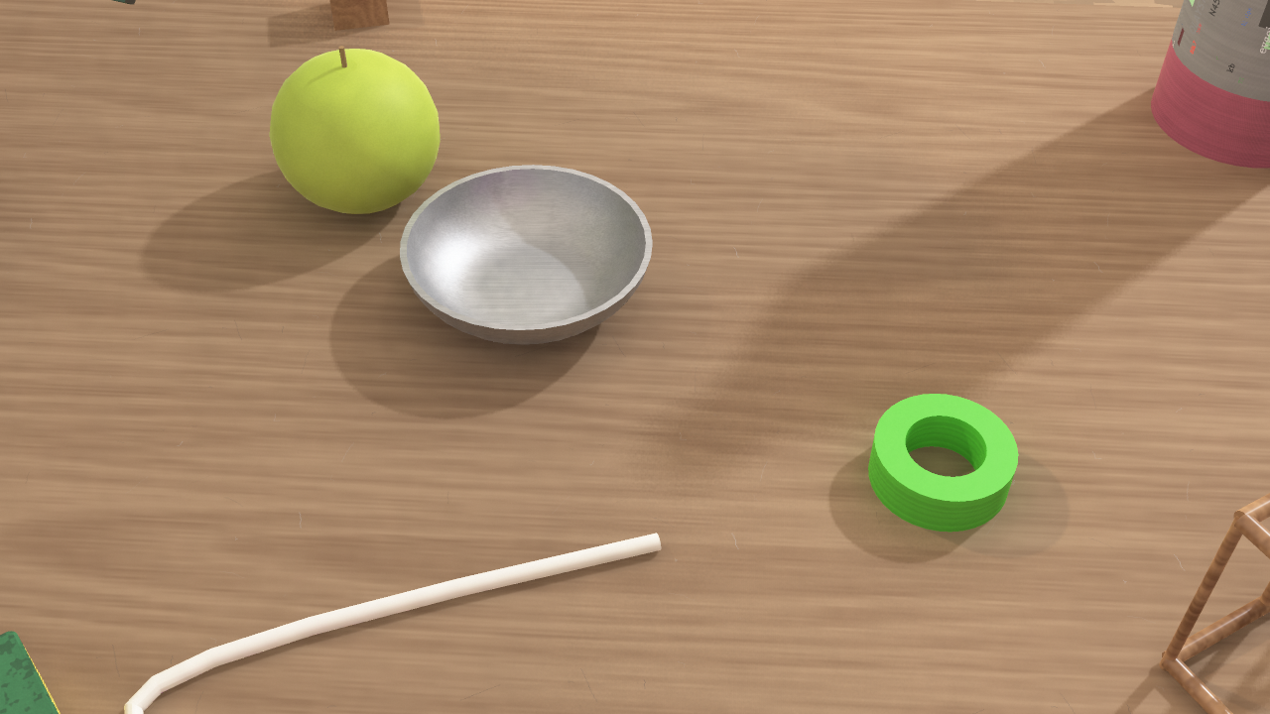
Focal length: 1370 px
what is distance of the bowl seen at column 526, row 253 to the camera
(Unit: centimetres) Reply in plain English. About 64.3cm.
Can you tell if the spot at pixel column 641, row 406 is more than 82cm away from the camera? No.
depth of the spot at pixel column 298, row 145
(Unit: centimetres) Reply in plain English. It's about 62.2cm away.
